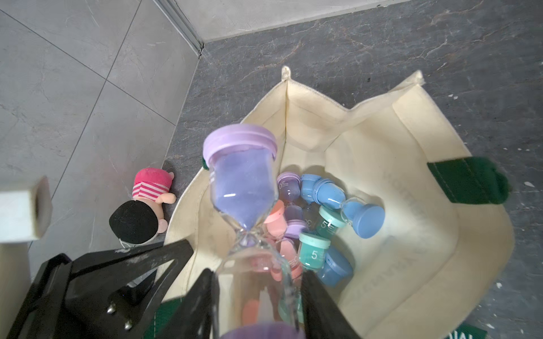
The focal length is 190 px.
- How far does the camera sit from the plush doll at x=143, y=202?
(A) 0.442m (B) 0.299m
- (A)
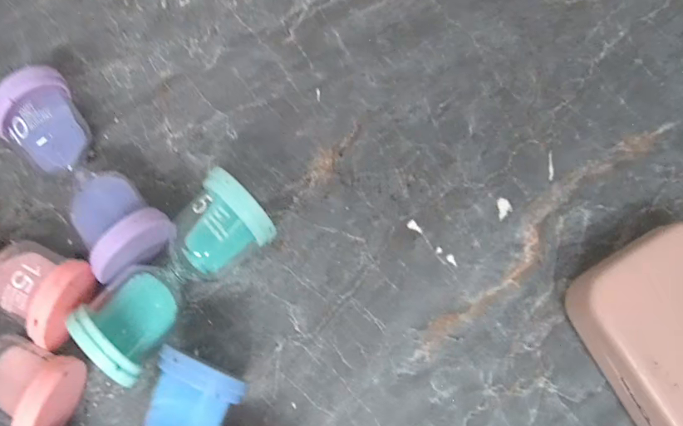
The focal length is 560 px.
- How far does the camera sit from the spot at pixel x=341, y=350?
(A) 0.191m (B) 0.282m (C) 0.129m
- (B)
